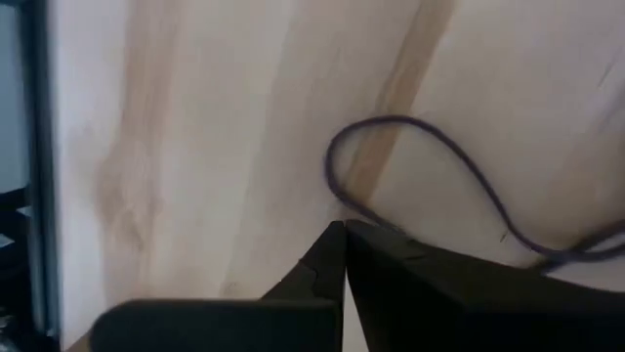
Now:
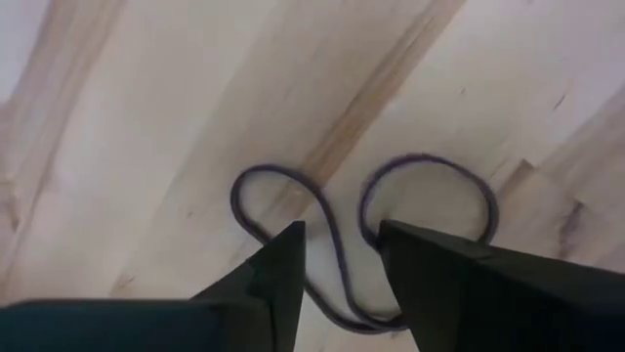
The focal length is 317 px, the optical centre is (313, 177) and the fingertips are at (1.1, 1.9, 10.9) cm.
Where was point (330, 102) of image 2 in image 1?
[380, 56]
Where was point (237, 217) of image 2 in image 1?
[332, 188]
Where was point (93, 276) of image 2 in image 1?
[205, 280]
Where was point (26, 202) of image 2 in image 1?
[145, 226]
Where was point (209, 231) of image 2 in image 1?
[299, 211]
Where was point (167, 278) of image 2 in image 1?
[265, 271]
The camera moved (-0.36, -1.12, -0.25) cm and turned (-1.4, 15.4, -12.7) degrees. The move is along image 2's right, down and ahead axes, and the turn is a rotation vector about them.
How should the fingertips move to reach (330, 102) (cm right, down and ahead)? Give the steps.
In image 1: (380, 56)
Lens distortion: small
Without the rotation = (380, 56) rotated by (1.4, -15.4, 12.7) degrees = (320, 59)
Parallax in y = 59 - 102 = -43 px
Pixels from centre = 59 - 177 = -118 px
Depth = (focal length * move down - pixels from centre * move ahead) / parallax = (317 * (-1.12) - (-118) * (-0.25)) / (-43) = (-355.04 - 29.5) / (-43) = -384.54 / (-43) = 8.9 cm
Right of the camera = (x - centre x) * depth / focal length = (330 - 313) * 8.9 / 317 = 0.5 cm
Down from the camera = (y - centre y) * depth / focal length = (102 - 177) * 8.9 / 317 = -2.1 cm
Offset = (right, down, depth) - fingertips = (0.5, -2.1, 8.9) - (1.1, 1.9, 10.9) = (-0.6, -4.0, -2.0) cm
Between the fingers? no
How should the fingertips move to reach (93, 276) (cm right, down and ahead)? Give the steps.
In image 1: (205, 280)
Lens distortion: small
Without the rotation = (205, 280) rotated by (1.4, -15.4, 12.7) degrees = (76, 246)
Parallax in y = 246 - 276 = -30 px
Pixels from centre = 246 - 177 = 69 px
Depth = (focal length * move down - pixels from centre * move ahead) / parallax = (317 * (-1.12) - 69 * (-0.25)) / (-30) = (-355.04 - (-17.25)) / (-30) = -337.79 / (-30) = 11.3 cm
Right of the camera: about -8.0 cm
Down from the camera: about 3.6 cm
Offset = (right, down, depth) - fingertips = (-8.0, 3.6, 11.3) - (1.1, 1.9, 10.9) = (-9.1, 1.7, 0.4) cm
Between the fingers? no
